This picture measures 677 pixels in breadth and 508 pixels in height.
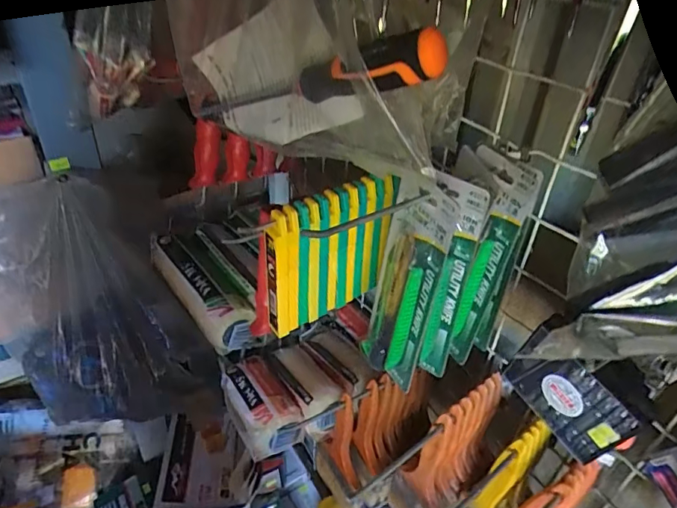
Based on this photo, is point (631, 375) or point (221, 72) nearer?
point (631, 375)

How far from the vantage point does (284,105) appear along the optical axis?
1.198ft

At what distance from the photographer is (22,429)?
969mm

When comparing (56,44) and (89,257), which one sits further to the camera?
(89,257)

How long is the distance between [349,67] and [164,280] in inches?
17.66

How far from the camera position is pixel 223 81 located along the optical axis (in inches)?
16.13

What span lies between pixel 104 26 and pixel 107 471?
85.8 centimetres

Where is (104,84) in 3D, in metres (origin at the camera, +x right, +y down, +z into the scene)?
(-0.274, -0.199, 0.544)

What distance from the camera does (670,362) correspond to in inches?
10.99

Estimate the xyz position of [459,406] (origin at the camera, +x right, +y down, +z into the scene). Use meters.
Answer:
(0.108, 0.135, 0.414)

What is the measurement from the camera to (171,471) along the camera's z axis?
0.846m

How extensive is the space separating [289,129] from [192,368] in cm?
43.2

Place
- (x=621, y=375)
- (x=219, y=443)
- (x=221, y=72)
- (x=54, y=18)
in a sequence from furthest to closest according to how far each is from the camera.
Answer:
(x=219, y=443)
(x=54, y=18)
(x=221, y=72)
(x=621, y=375)

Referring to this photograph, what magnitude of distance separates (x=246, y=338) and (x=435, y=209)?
1.062 feet

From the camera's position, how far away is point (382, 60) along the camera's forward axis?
0.925 feet

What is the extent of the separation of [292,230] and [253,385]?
229 millimetres

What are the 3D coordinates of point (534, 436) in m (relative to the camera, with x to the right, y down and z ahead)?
(0.165, 0.154, 0.392)

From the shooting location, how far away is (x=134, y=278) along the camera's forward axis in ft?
2.220

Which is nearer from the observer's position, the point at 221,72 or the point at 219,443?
the point at 221,72

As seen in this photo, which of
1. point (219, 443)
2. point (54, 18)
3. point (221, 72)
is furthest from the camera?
point (219, 443)

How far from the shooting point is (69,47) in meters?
0.546

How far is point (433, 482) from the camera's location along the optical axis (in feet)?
1.481

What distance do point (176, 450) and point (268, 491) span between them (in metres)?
0.224
